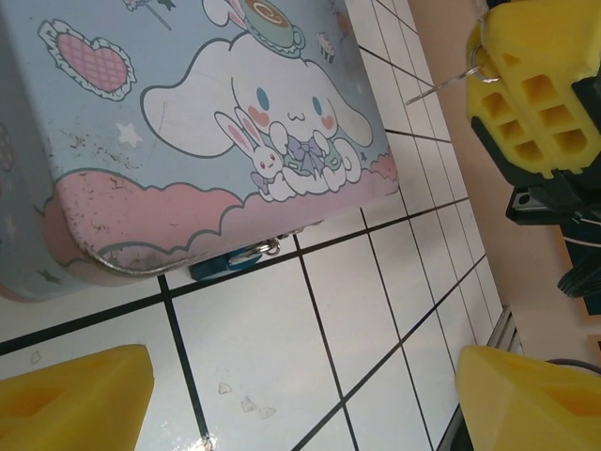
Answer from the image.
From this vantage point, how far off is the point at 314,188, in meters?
About 0.139 meters.
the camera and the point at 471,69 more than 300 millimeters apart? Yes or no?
No.
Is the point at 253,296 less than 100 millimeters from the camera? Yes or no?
No.
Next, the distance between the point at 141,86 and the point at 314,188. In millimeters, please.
About 69 millimeters.
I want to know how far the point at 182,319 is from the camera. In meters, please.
About 0.167 meters.
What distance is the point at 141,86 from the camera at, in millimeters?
About 91 millimeters.
